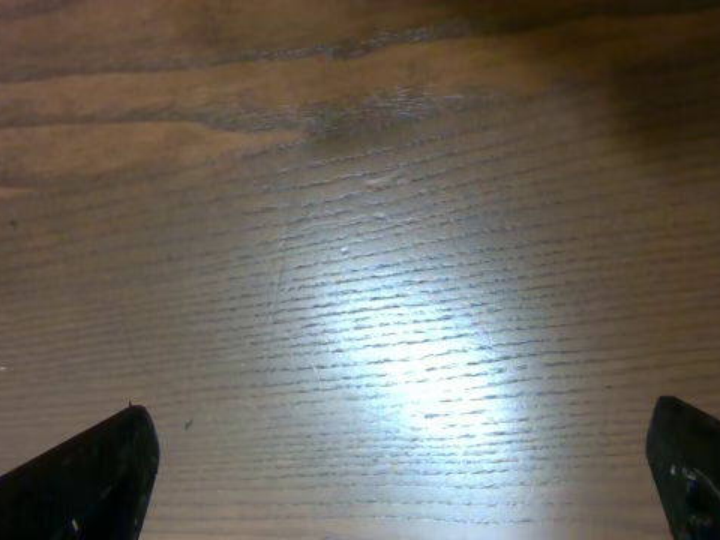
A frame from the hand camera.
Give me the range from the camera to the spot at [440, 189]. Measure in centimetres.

Estimated at 15.2 centimetres.

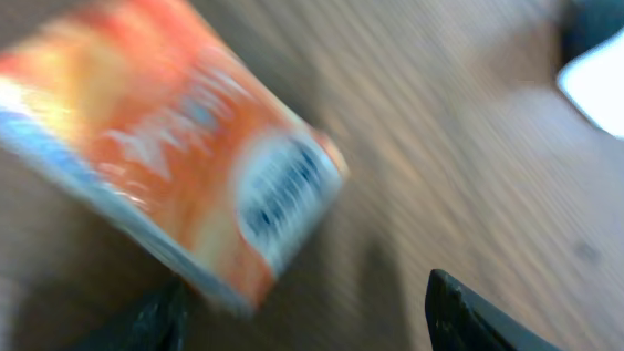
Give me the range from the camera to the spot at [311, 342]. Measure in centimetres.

Estimated at 11.7 centimetres.

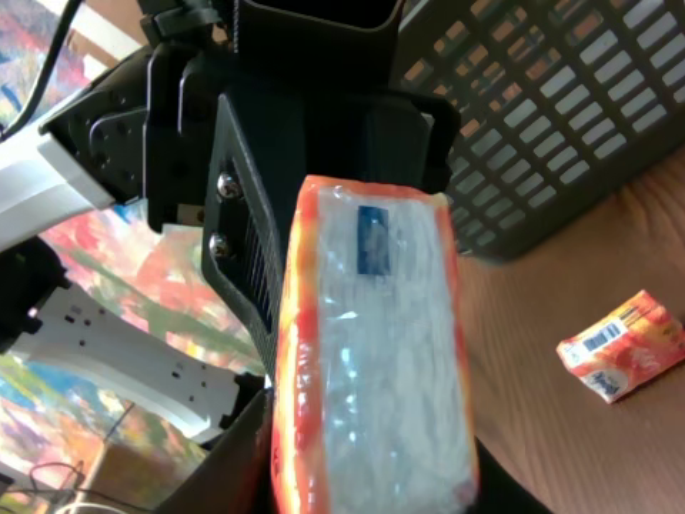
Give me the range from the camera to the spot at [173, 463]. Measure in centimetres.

Estimated at 158.3 centimetres.

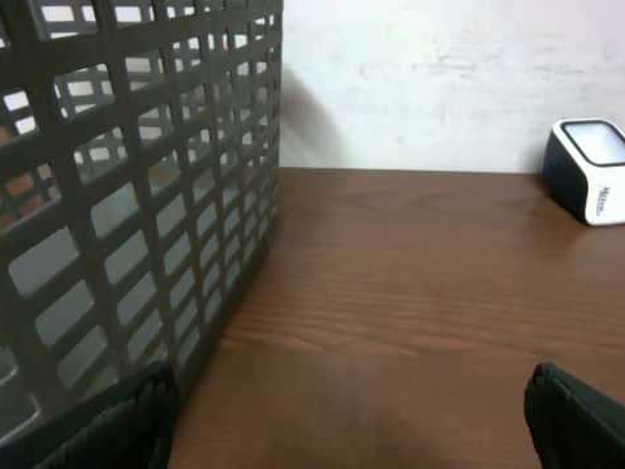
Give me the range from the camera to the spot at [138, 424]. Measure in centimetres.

Estimated at 8.3 centimetres.

